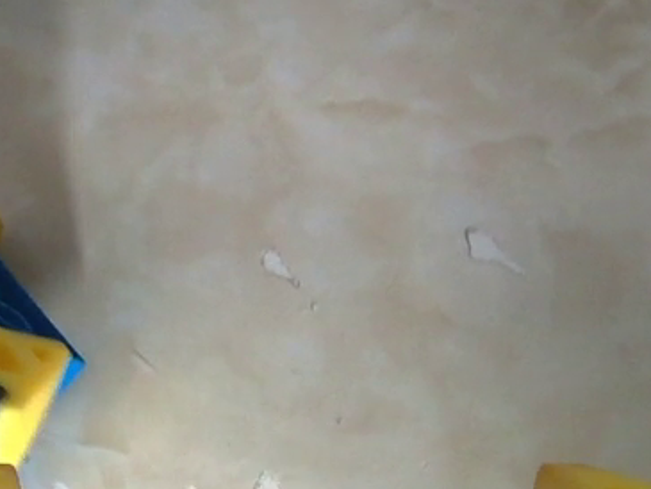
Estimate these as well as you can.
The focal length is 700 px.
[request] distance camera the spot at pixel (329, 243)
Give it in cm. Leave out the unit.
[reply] 18
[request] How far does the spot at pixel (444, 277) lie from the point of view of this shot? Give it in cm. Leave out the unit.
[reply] 17
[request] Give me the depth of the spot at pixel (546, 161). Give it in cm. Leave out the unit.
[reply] 18
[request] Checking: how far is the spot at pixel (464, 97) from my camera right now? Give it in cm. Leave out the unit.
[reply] 18
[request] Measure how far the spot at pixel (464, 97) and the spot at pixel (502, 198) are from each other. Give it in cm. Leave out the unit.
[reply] 3
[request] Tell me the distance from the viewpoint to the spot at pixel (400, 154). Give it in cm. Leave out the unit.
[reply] 18
